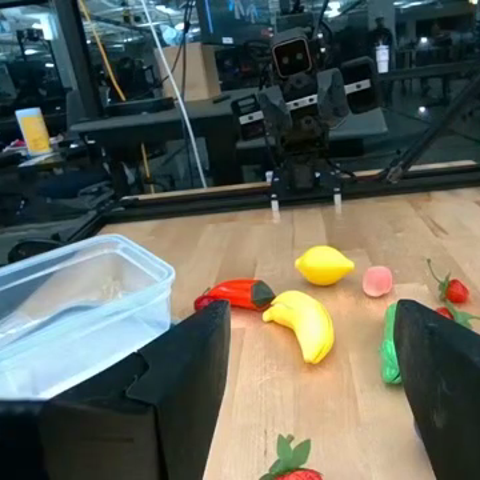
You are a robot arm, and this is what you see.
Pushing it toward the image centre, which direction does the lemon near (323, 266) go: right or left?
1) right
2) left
2) left
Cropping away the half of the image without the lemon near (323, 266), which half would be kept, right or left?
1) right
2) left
1) right
